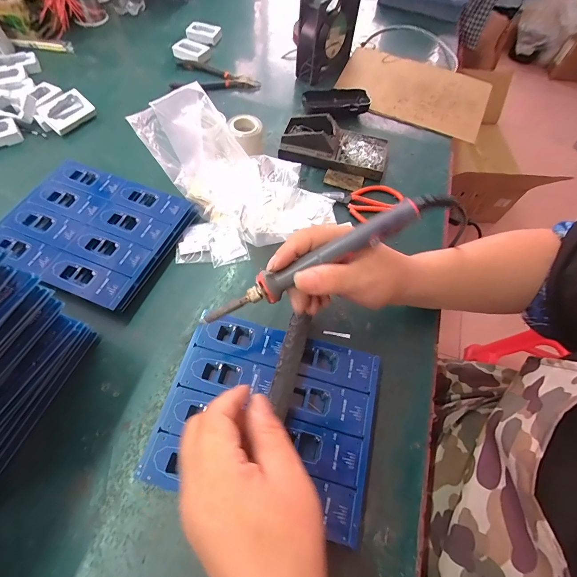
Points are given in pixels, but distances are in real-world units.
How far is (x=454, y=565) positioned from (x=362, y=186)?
43.0cm

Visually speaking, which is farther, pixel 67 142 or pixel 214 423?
pixel 67 142

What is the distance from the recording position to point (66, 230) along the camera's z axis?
1.224ft

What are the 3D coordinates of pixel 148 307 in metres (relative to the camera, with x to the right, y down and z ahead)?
(-0.159, 0.021, 0.357)

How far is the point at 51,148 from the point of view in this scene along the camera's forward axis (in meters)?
0.482

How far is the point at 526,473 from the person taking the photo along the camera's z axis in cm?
21.0

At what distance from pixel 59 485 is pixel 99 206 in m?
0.299

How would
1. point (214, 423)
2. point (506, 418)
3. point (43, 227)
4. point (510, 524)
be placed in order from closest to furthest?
point (214, 423) → point (510, 524) → point (506, 418) → point (43, 227)

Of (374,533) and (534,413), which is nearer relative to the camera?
(534,413)

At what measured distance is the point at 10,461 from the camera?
0.924 ft

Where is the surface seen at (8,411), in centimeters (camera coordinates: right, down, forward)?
(-23.6, 10.3, 26.5)

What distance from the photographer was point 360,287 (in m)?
0.248

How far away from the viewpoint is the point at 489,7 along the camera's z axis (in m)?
1.197

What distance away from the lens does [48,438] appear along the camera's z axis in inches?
11.54

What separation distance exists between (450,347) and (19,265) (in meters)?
1.274

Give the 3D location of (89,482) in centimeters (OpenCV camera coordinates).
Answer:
(-17.8, 17.4, 28.2)

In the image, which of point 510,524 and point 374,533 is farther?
point 374,533

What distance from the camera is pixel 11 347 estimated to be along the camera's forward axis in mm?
239

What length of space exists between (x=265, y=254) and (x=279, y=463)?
261mm

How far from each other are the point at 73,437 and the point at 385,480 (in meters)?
0.299

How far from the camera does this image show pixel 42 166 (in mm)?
477

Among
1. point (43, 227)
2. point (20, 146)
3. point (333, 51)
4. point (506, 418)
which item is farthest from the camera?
point (333, 51)

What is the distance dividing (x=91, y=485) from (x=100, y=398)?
7.4cm
